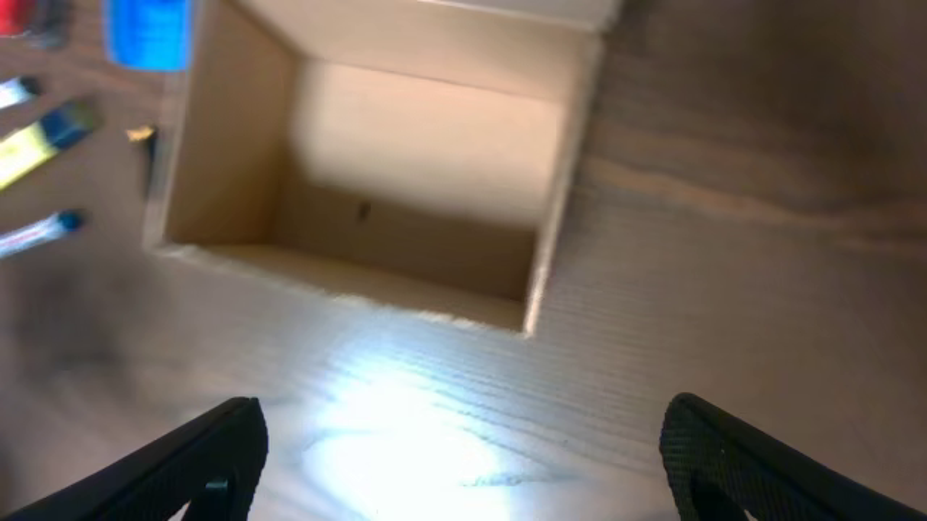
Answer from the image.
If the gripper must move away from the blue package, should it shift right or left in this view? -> Right.
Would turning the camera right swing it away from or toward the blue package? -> Away from.
